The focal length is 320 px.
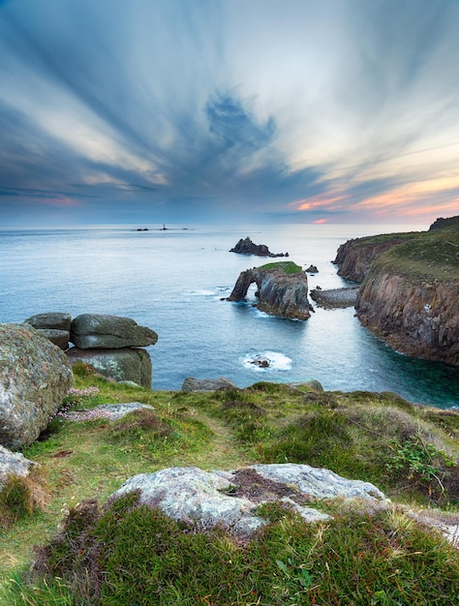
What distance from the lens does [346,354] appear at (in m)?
60.1

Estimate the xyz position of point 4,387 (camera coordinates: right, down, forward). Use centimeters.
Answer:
(-746, 281, 1048)

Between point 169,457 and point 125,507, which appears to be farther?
point 169,457

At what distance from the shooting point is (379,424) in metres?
12.4

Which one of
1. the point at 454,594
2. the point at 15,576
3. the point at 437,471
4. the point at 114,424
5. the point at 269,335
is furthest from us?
the point at 269,335

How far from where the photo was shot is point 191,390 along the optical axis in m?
30.4

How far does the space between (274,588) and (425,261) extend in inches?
3462

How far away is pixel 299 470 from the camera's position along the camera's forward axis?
7859 mm

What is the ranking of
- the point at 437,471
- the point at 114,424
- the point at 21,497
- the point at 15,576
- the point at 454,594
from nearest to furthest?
the point at 454,594 < the point at 15,576 < the point at 21,497 < the point at 437,471 < the point at 114,424

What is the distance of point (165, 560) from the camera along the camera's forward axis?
4.15 meters

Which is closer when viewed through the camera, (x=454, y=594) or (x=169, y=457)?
(x=454, y=594)

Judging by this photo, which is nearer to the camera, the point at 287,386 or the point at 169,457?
the point at 169,457

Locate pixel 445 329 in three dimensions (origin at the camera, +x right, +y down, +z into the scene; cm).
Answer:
(3969, 488, 5797)

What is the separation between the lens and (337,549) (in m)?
3.94

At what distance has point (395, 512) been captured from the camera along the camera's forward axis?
4.54 metres

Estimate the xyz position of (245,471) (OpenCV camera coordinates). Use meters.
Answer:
(0.37, 3.94, 7.37)

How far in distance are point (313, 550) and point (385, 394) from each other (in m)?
30.8

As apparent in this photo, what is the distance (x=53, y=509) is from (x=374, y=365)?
187ft

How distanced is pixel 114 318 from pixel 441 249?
8170 cm

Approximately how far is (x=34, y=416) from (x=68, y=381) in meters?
3.81

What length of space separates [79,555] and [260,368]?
49.7m

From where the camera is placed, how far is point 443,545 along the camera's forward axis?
388 centimetres

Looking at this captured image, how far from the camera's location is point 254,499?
586cm
